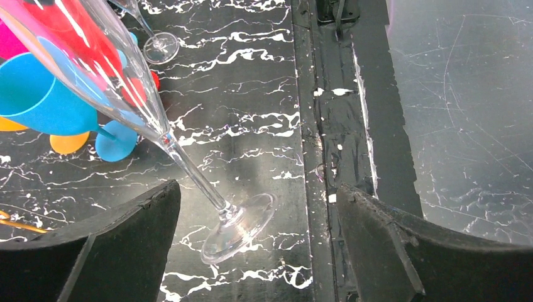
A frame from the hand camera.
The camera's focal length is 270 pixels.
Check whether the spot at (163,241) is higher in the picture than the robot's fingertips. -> No
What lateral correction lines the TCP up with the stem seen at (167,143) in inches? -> Left: 2.4 in
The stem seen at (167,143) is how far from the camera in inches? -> 7.3 in
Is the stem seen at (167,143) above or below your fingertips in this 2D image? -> Above
